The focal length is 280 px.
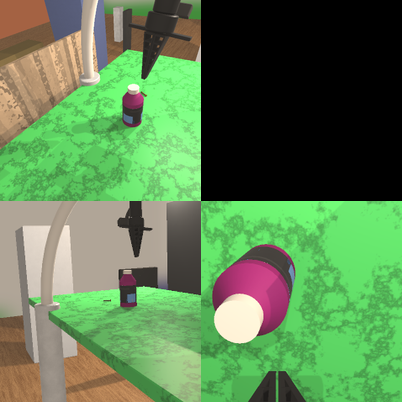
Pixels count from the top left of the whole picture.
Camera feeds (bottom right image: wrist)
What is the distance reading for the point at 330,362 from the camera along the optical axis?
32.4 cm

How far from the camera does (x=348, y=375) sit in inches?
12.96

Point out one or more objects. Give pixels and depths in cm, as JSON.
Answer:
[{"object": "bottle", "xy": [253, 293], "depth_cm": 18.4}]

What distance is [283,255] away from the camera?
0.869ft

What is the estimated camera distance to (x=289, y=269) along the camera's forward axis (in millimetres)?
250

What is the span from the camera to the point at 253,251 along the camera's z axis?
0.243 m

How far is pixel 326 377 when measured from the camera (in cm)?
33.2

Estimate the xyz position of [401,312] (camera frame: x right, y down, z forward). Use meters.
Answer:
(0.104, 0.013, 0.299)

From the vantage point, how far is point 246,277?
0.190 meters

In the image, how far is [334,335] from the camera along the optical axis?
31.2 cm
